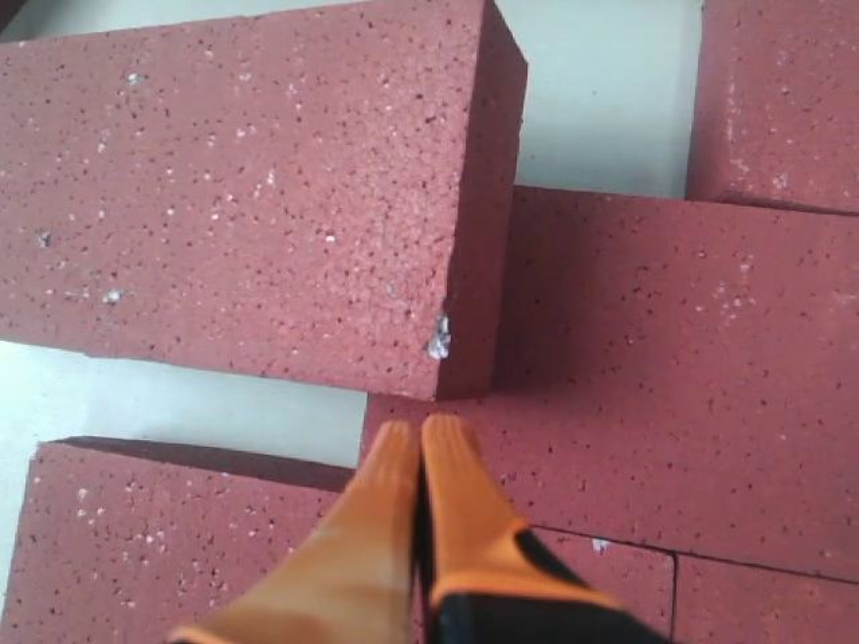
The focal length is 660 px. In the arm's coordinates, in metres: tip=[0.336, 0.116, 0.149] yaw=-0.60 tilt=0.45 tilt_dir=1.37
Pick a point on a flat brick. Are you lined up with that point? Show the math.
Flat brick: pixel (670, 362)
Where the gripper would land: (476, 403)
Gap right in the picture ≈ 0.065 m
Gap up in the picture ≈ 0.014 m
Picture right, in the arm's axes = (cos(yaw), sin(yaw)) = (cos(-0.60), sin(-0.60)) = (0.825, -0.565)
Picture up, in the arm's axes = (-sin(yaw), cos(yaw)) = (0.565, 0.825)
Move = gap right × picture right + gap up × picture up = 0.065 × (0.825, -0.565) + 0.014 × (0.565, 0.825) = (0.062, -0.025) m
Goal = tip + move = (0.336, 0.116) + (0.062, -0.025) = (0.398, 0.091) m
Distance to move = √(0.062² + (-0.025)²) = 0.067 m
Lined up (within 0.02 m)? 0.067 ≥ 0.02, so no
